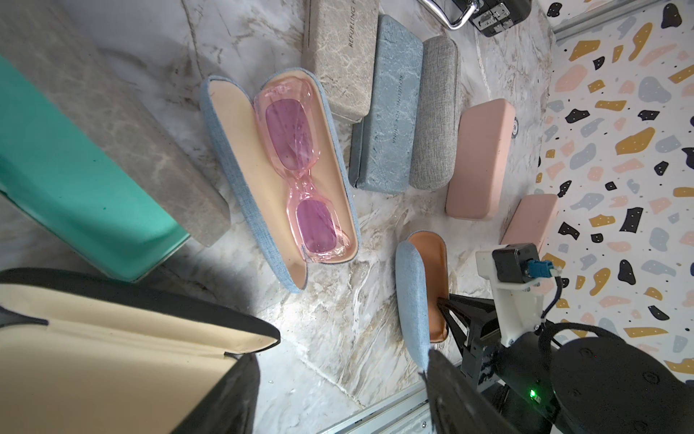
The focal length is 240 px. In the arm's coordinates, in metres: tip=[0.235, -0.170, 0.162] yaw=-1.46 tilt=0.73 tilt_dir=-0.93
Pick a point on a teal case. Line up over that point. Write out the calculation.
Teal case: at (75, 168)
Where the gripper would land: (238, 269)
Gap right in the picture ≈ -0.090 m
Gap up in the picture ≈ 0.076 m
Picture right, in the arm's axes = (cos(yaw), sin(yaw)) = (cos(-1.46), sin(-1.46)) = (0.111, -0.994)
Picture up, in the arm's axes = (-sin(yaw), cos(yaw)) = (0.994, 0.111)
Move = gap right × picture right + gap up × picture up = -0.090 × (0.111, -0.994) + 0.076 × (0.994, 0.111) = (0.066, 0.098) m
New position = tip + move = (0.235, -0.170) + (0.066, 0.098) = (0.301, -0.072) m
Length of the move = √(0.066² + 0.098²) = 0.118 m
Lined up already (within 0.02 m)? 0.118 ≥ 0.02, so no
